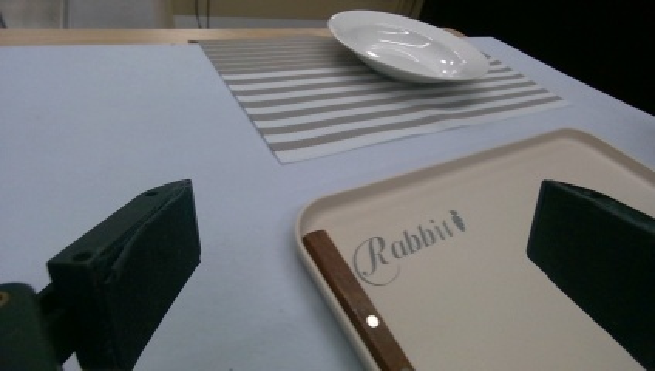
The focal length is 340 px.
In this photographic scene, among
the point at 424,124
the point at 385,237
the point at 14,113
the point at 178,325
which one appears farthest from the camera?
the point at 424,124

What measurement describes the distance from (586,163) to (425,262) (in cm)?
26.1

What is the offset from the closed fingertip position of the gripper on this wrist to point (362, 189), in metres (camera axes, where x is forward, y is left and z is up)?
(0.127, -0.015, -0.001)

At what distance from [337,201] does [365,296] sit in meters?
0.07

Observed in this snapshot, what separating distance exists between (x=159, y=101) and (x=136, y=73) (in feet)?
0.19

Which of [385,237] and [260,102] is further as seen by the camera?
[260,102]

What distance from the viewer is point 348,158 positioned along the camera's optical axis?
0.29m

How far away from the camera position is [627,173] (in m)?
0.35

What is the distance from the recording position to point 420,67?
0.46m

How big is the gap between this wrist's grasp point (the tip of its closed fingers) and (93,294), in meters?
0.08

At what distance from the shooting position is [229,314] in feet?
0.56

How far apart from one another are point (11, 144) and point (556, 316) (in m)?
0.38

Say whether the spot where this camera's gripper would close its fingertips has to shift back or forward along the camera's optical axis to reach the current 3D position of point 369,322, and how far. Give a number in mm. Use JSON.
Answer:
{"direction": "forward", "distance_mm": 53}

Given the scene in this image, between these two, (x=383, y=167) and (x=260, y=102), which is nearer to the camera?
(x=383, y=167)

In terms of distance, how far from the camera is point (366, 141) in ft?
1.01

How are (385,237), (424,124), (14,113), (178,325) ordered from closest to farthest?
(178,325)
(385,237)
(14,113)
(424,124)

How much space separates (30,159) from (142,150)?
67mm

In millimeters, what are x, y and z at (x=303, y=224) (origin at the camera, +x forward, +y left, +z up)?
(209, 15, -24)

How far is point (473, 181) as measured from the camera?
0.29 m

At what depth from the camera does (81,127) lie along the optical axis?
9.89 inches

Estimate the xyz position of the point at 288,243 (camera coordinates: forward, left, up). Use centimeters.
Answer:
(20.9, 2.5, -3.6)

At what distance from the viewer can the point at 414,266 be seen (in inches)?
8.29

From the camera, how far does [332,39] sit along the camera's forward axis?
1.591 feet

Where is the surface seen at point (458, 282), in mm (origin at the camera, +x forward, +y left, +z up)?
(209, -81, -60)

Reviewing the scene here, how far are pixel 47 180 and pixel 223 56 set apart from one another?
9.11 inches

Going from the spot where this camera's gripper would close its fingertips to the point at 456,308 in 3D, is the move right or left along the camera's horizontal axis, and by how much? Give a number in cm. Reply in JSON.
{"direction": "right", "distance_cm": 6.6}
